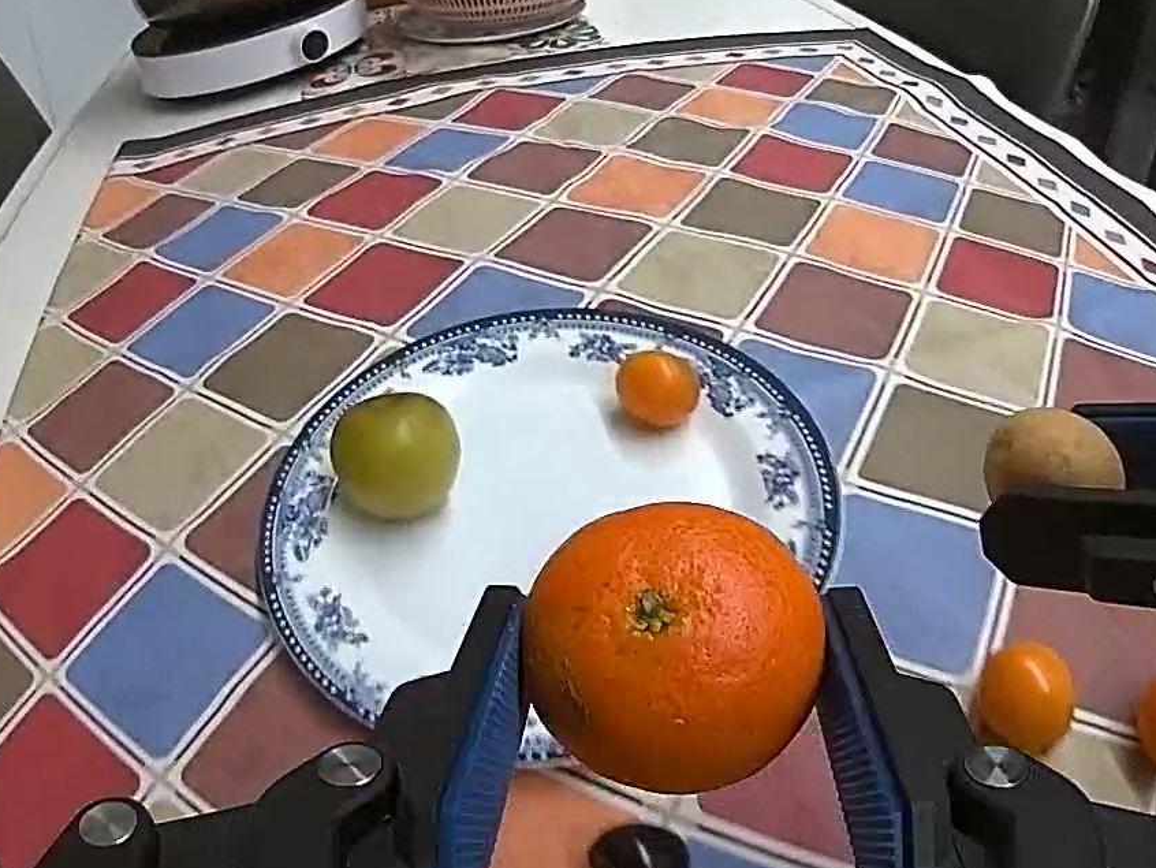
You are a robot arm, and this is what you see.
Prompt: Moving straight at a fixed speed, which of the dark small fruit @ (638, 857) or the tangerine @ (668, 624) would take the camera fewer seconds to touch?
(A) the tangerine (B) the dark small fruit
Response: A

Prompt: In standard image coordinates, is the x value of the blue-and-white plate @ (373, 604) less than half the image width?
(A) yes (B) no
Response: A

